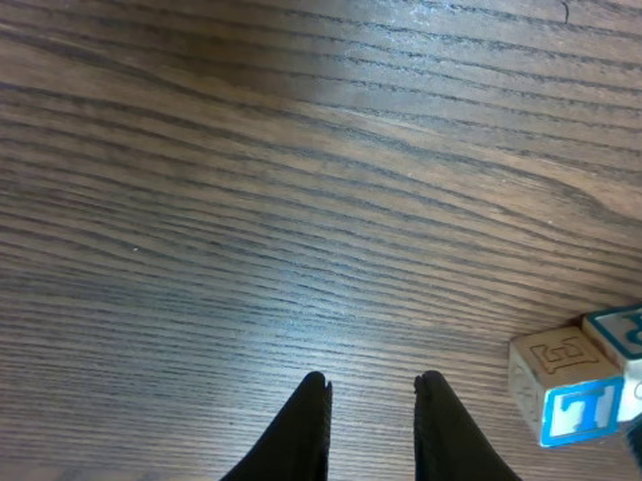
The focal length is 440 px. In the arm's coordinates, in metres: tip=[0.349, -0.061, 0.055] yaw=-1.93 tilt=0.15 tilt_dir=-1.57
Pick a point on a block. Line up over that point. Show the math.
Block: at (566, 381)
Spot straight below the gripper: (339, 266)
Error right in the picture ~ 0.078 m
Error up in the picture ~ -0.036 m
Picture right, in the arm's axes = (cos(yaw), sin(yaw)) = (cos(-1.93), sin(-1.93)) = (-0.352, -0.936)
Picture up, in the arm's axes = (-sin(yaw), cos(yaw)) = (0.936, -0.352)
Move = error right * picture right + error up * picture up = 0.078 * (-0.352, -0.936) + (-0.036) * (0.936, -0.352) = (-0.061, -0.060) m
Goal = tip + move = (0.349, -0.061) + (-0.061, -0.060) = (0.288, -0.121) m
Distance to move = sqrt((-0.061)**2 + (-0.060)**2) = 0.086 m
Lined up before moving (within 0.02 m)? 0.086 >= 0.02, so no
